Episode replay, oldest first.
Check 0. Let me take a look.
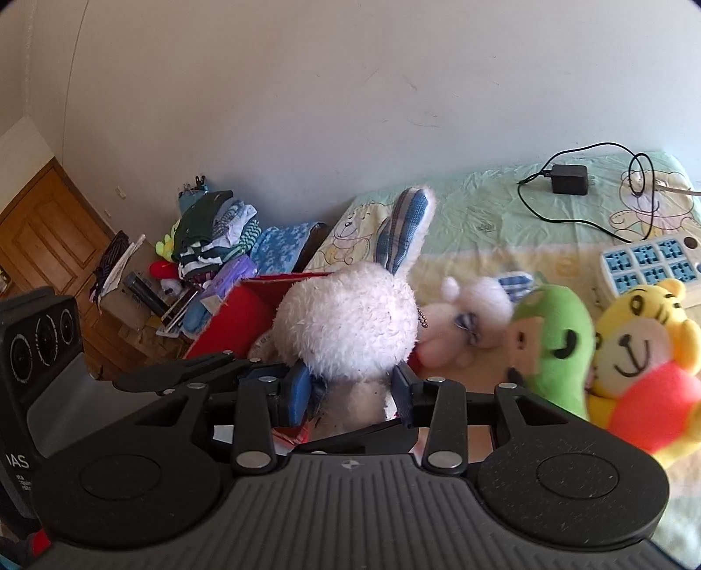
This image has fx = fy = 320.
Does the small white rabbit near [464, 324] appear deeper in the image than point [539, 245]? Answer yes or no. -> No.
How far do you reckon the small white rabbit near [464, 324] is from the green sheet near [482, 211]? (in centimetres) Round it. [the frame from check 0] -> 29 centimeters.
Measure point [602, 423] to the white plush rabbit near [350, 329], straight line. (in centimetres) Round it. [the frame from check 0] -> 25 centimeters.
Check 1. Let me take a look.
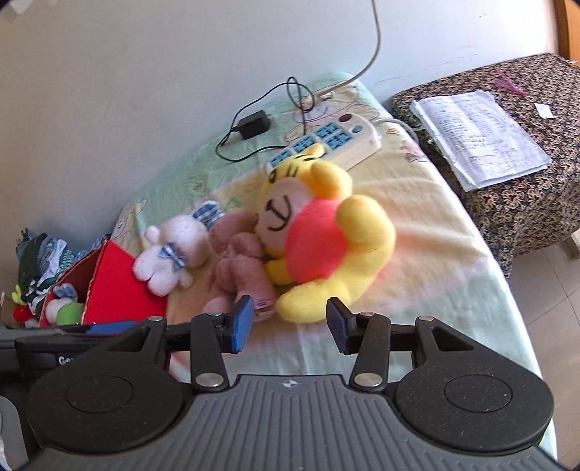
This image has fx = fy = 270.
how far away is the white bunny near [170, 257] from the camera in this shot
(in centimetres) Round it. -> 35 centimeters.
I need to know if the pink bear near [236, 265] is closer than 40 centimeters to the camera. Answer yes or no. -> Yes.
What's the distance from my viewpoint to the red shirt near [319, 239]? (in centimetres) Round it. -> 23 centimeters.
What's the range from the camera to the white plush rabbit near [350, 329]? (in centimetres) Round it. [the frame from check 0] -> 12 centimeters.
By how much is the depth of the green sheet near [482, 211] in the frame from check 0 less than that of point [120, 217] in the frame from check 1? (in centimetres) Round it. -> 19 centimeters.
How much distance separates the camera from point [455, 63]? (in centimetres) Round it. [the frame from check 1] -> 56 centimeters.
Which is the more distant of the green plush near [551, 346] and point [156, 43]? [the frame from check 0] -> Point [156, 43].
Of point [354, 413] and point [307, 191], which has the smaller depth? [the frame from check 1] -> Point [354, 413].
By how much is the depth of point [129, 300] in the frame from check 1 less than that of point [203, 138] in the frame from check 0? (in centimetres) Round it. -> 60 centimeters.
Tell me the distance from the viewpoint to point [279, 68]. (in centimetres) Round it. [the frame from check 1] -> 57 centimeters.
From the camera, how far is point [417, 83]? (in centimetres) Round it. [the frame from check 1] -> 61 centimeters.
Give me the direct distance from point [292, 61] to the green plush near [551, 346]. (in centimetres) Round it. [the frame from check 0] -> 74 centimeters.
